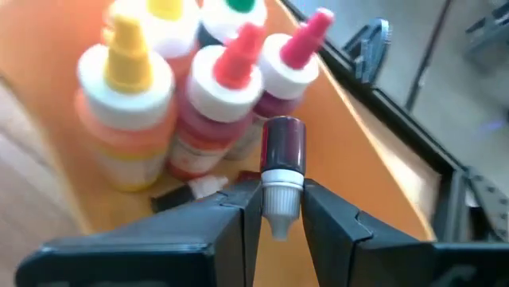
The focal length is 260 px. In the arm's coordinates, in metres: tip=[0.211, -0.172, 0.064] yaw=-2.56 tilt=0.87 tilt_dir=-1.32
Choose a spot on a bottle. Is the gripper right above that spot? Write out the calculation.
Bottle: pixel (280, 172)
Where the gripper would land: (284, 186)
Error right in the image ≈ -0.007 m
Error up in the image ≈ 0.001 m
Image right, in the arm's axes = (cos(yaw), sin(yaw)) = (cos(-2.56), sin(-2.56)) = (-0.836, -0.549)
Image up, in the arm's axes = (-sin(yaw), cos(yaw)) = (0.549, -0.836)
Move = error right × image right + error up × image up = -0.007 × (-0.836, -0.549) + 0.001 × (0.549, -0.836) = (0.006, 0.003) m
Target = tip + move = (0.211, -0.172) + (0.006, 0.003) = (0.217, -0.169) m
Length of the move = √(0.006² + 0.003²) = 0.007 m
Lined up (within 0.02 m)? 0.007 < 0.02, so yes
